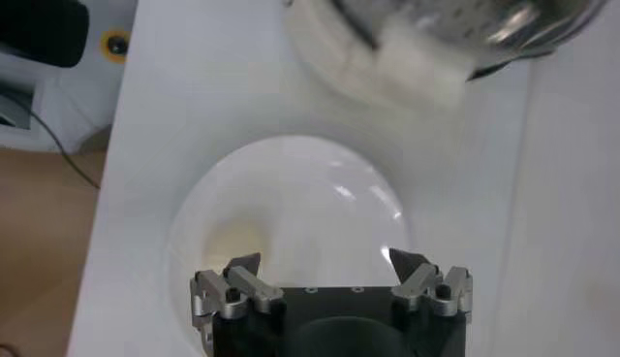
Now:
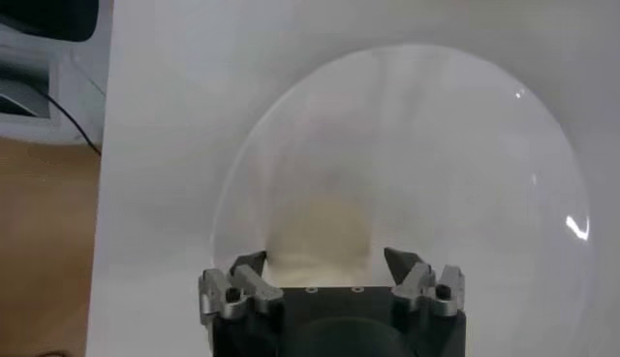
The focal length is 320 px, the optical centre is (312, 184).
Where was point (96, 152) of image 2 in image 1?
[68, 162]
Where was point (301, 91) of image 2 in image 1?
[231, 158]
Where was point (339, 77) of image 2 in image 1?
[255, 151]
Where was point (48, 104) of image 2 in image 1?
[30, 118]
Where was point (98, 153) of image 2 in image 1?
[71, 164]
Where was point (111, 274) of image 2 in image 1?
[100, 262]
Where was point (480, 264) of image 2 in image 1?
[342, 269]
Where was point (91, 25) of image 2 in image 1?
[78, 56]
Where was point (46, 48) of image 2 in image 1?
[34, 70]
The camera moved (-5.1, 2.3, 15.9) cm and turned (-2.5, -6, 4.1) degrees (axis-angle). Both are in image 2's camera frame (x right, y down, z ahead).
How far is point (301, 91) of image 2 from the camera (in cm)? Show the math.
In image 1: (231, 158)
Lens distortion: small
Without the rotation = (231, 158) rotated by (2.5, 6, -4.1) degrees = (263, 149)
Disparity in y = 149 − 91 = 58 px
Pixels from centre = 149 − 184 = -35 px
Depth = (focal length × move down − pixels from centre × move ahead) ÷ disparity = (320 × 2.3 − (-35) × 15.9) ÷ 58 = (736 − (-556.5)) ÷ 58 = 1292.5 ÷ 58 = 22.3 cm
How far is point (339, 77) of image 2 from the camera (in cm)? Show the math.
In image 1: (255, 151)
Lens distortion: small
Without the rotation = (255, 151) rotated by (2.5, 6, -4.1) degrees = (286, 140)
Disparity in y = 140 − 77 = 63 px
Pixels from centre = 140 − 184 = -44 px
Depth = (focal length × move down − pixels from centre × move ahead) ÷ disparity = (320 × 2.3 − (-44) × 15.9) ÷ 63 = (736 − (-699.6)) ÷ 63 = 1435.6 ÷ 63 = 22.8 cm
